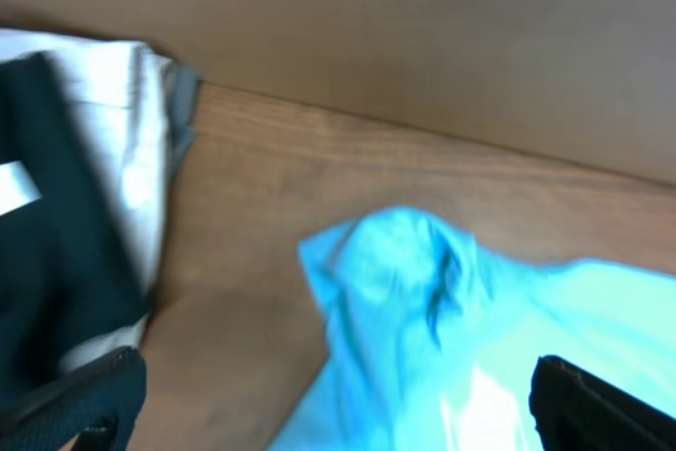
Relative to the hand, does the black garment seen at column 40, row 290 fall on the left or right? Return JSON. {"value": "left"}
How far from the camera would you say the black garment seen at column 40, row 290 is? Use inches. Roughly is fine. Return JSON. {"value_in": 9}
